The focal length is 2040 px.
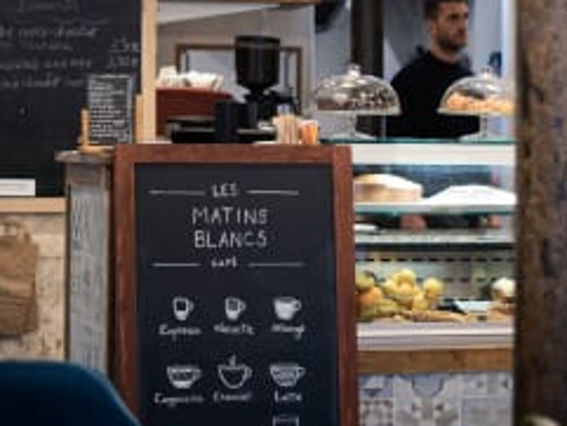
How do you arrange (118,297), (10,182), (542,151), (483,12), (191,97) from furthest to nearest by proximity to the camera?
(483,12)
(10,182)
(191,97)
(118,297)
(542,151)

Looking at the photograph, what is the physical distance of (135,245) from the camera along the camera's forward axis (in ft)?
18.5

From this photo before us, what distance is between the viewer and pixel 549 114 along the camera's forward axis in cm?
417

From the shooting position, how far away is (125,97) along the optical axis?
649cm

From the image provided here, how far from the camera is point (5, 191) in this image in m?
9.02

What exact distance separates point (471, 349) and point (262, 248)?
2.58 ft

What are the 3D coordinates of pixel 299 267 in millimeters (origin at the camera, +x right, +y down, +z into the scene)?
(46, 151, 5710)

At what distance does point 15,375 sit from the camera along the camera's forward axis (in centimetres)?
423

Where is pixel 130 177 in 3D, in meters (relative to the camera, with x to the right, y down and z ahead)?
(-0.42, -0.10, 5.64)

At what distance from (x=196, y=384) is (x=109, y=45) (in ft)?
12.4

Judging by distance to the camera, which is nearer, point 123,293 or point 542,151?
point 542,151

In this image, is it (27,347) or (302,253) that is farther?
(27,347)

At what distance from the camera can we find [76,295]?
632 centimetres

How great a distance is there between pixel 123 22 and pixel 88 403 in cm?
512

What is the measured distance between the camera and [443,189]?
242 inches

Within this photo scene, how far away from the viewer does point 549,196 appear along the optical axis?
4.18 metres

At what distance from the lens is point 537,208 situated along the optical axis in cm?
419

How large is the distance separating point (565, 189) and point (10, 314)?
521 centimetres

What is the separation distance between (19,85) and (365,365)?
352cm

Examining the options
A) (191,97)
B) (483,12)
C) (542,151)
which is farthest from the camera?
(483,12)

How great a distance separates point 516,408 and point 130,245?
1.69m

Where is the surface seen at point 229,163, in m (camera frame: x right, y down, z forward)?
(-0.15, -0.14, 5.74)

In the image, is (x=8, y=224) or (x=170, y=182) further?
(x=8, y=224)
